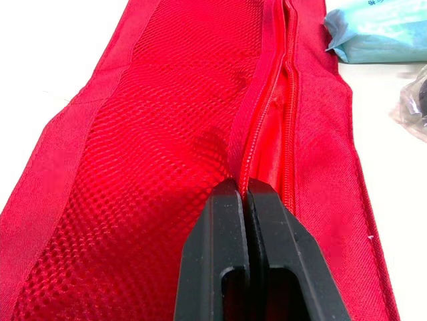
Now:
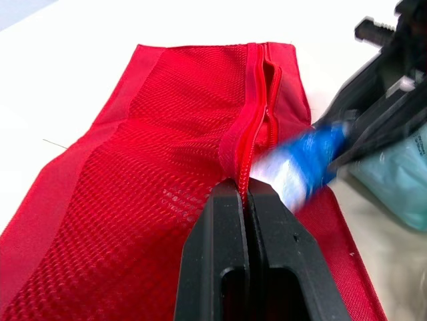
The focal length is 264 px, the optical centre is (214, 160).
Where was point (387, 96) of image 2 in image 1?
out of view
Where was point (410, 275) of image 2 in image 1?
out of view
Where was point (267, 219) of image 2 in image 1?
on the gripper
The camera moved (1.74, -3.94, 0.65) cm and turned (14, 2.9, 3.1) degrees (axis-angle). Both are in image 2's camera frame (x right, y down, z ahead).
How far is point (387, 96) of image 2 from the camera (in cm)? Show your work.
Match in image 1: out of view, so can't triangulate
Estimated depth ≈ 12.4 cm
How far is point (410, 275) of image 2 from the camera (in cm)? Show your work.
Match in image 1: out of view, so can't triangulate
Estimated depth ≈ 13.1 cm
